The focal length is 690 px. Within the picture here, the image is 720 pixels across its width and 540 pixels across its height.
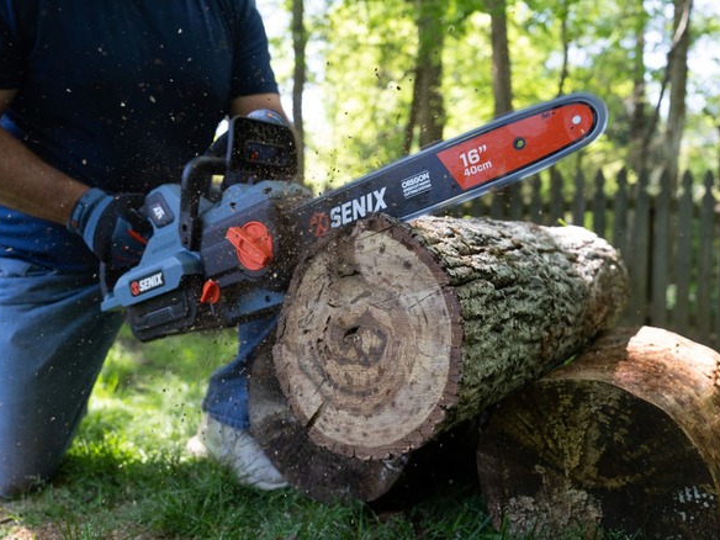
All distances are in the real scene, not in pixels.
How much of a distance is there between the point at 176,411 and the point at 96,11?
5.88ft

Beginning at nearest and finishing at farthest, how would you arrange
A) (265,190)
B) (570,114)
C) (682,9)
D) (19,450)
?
(570,114), (265,190), (19,450), (682,9)

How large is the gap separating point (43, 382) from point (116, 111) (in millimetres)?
1073

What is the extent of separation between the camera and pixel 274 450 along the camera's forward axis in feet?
7.91

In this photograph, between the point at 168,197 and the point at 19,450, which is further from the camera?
the point at 19,450

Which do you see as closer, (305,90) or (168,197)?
(168,197)

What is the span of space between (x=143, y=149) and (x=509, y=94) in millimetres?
1661

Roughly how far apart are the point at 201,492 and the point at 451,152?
1403mm

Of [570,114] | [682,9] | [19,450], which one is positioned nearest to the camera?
[570,114]

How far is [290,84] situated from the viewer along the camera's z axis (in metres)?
2.93

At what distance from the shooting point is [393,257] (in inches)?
64.4

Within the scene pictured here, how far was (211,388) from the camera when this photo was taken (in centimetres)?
269

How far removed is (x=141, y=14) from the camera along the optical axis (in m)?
2.40

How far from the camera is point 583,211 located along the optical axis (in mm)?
5390

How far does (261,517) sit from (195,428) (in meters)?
0.94

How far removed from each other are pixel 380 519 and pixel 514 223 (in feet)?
3.44

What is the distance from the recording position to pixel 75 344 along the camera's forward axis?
265cm

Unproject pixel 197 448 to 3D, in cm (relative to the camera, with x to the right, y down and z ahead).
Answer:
(-64, 71, 271)

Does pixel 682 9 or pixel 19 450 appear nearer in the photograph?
pixel 19 450

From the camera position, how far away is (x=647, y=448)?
6.10ft

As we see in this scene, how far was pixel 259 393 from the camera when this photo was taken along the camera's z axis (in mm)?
2446

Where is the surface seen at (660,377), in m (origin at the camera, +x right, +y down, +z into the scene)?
(0.85, 0.31, 2.00)

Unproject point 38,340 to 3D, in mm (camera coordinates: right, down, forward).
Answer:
(-1221, 270, 2571)
